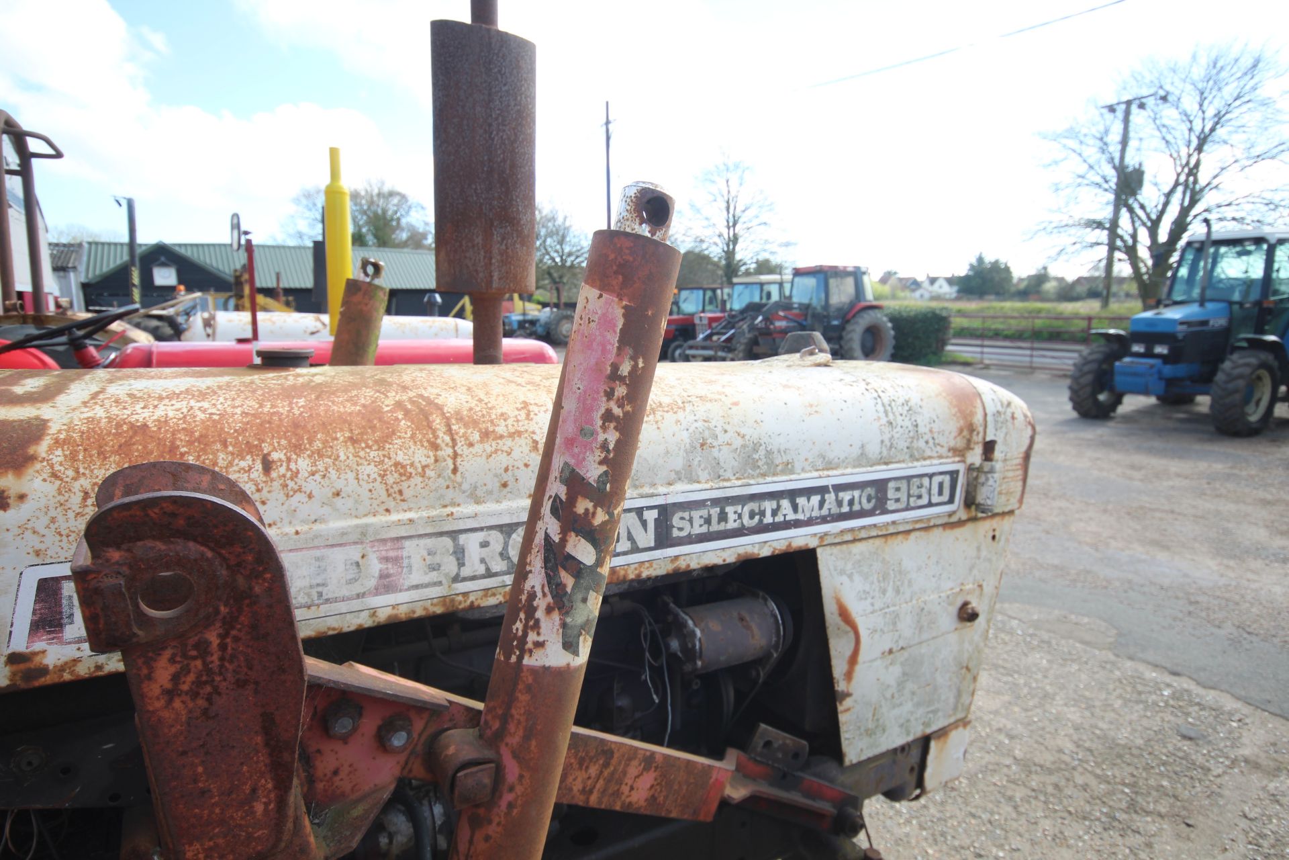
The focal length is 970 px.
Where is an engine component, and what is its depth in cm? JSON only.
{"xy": [726, 633], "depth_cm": 129.5}
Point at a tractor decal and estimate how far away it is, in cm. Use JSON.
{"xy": [499, 547], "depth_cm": 108.0}
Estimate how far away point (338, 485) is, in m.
1.00
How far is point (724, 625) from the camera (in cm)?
130.1
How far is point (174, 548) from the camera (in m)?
0.71
